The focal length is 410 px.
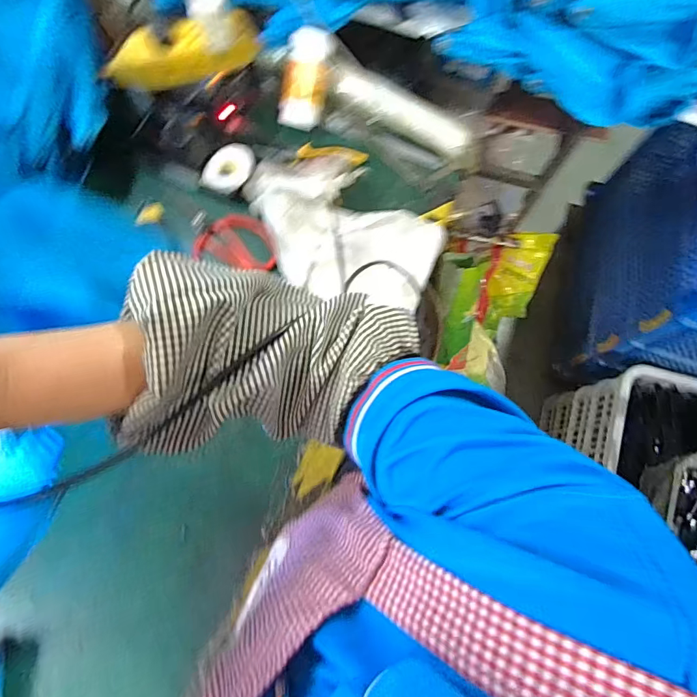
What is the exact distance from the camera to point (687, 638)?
0.14 m

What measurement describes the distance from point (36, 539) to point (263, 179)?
45.9cm

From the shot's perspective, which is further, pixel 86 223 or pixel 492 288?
pixel 492 288

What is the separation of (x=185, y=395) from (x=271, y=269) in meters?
0.33

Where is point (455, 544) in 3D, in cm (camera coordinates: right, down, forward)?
(5.1, 9.2, 19.4)

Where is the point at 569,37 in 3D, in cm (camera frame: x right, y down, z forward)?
(24.5, -34.5, 45.4)

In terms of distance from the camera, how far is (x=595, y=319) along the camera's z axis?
101.2 cm

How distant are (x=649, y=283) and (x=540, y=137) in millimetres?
511

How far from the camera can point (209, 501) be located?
0.49m

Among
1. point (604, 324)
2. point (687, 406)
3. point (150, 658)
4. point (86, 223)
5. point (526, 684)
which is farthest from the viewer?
point (604, 324)

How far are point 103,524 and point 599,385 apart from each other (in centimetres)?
98.5

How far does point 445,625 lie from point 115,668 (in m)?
0.43

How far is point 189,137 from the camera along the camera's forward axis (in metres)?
0.55

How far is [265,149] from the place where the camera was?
0.58 meters

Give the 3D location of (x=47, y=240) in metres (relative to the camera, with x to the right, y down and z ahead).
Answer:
(-0.288, -0.104, 0.405)

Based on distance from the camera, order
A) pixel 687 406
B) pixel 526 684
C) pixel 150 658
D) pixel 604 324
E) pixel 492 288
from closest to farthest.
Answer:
pixel 526 684 → pixel 150 658 → pixel 687 406 → pixel 604 324 → pixel 492 288

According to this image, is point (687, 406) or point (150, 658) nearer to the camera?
point (150, 658)

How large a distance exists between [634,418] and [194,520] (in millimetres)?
852

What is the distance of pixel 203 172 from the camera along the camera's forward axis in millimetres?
570

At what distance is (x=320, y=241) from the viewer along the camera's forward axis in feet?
1.82

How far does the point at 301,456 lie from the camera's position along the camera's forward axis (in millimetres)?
494

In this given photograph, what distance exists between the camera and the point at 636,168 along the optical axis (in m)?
1.05
